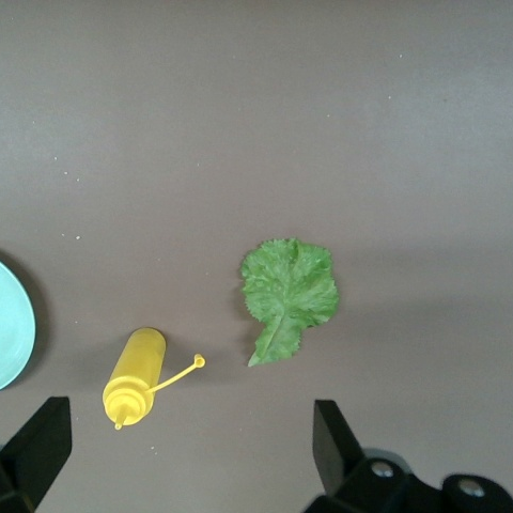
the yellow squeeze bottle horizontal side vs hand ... left
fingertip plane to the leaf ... 13.2 inches
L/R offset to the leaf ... right: 3.6 inches
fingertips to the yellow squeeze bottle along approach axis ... 8.2 inches
